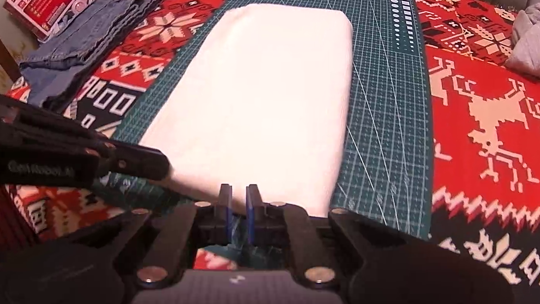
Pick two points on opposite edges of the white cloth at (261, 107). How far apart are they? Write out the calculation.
Physical size ~ 14.2 cm
Opposite edges: (168, 99), (346, 116)
Size in the image = sqrt((346 - 168)**2 + (116 - 99)**2) = 179 px
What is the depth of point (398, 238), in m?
0.063
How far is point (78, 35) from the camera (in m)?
0.408
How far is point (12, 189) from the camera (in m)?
0.257
